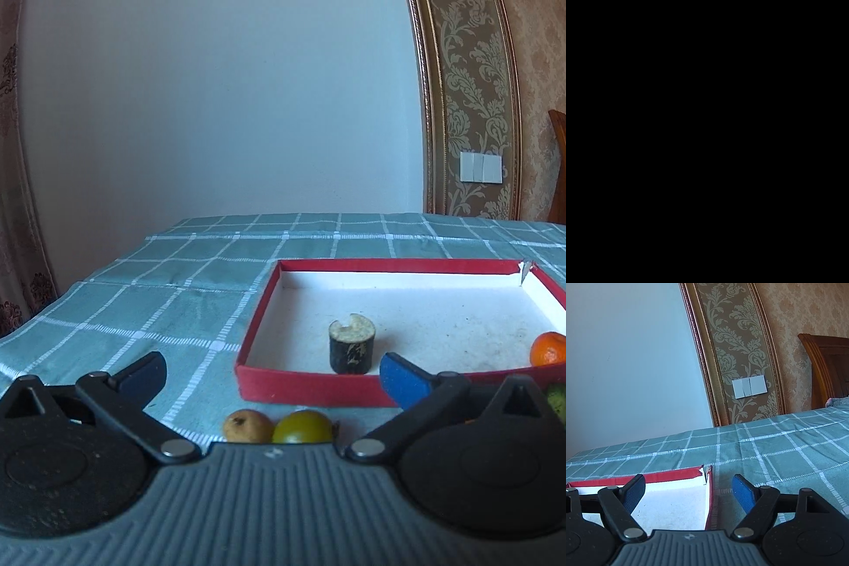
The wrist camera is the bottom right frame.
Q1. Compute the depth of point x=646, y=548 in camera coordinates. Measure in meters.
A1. Roughly 0.045 meters

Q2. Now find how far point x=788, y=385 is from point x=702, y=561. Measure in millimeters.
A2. Roughly 1077 millimeters

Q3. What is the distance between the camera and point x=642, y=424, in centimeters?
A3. Roughly 87.1 centimeters

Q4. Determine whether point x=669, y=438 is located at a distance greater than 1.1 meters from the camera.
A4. Nope

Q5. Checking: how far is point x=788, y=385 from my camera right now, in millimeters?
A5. Roughly 979 millimeters

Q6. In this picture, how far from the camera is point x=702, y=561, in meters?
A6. Roughly 0.043 meters

